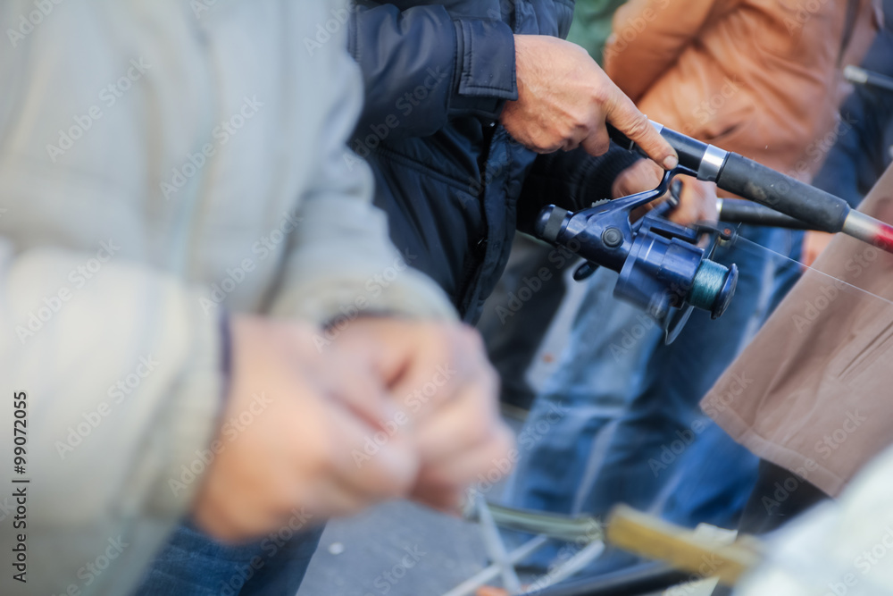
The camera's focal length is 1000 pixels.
the spinning reel located at (646, 256) overall length ... 171 millimeters.
the black rubber grip located at (782, 193) actual length ... 116 millimeters.
width (the black rubber grip located at (782, 193)) ... 32 millimeters.
camera depth of the jacket sleeve cuff located at (483, 68) ... 812 millimeters.
